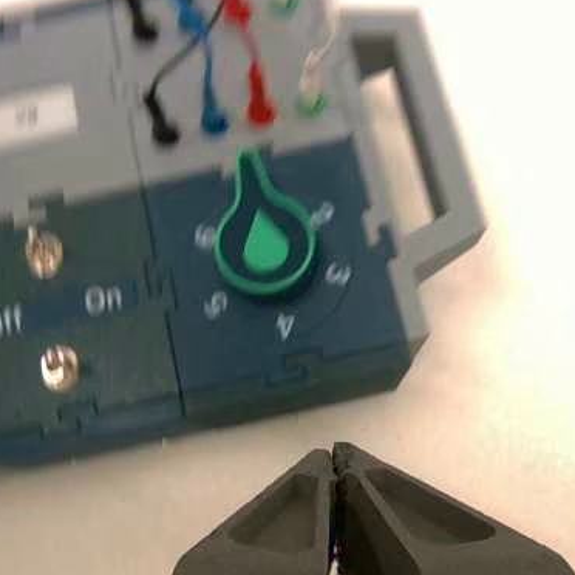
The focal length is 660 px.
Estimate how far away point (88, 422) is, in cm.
28.2
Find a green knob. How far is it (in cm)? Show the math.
Location: (263, 234)
Opposite edges: (226, 215), (315, 240)
Size in pixels = √((315 - 226)² + (240 - 215)²) = 92 px
Real size ≈ 3.9 cm
Depth = focal length · real size / size in pixels = 660 · 3.9 / 92 = 28.0 cm
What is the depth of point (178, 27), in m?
0.322
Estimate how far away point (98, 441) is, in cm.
29.1
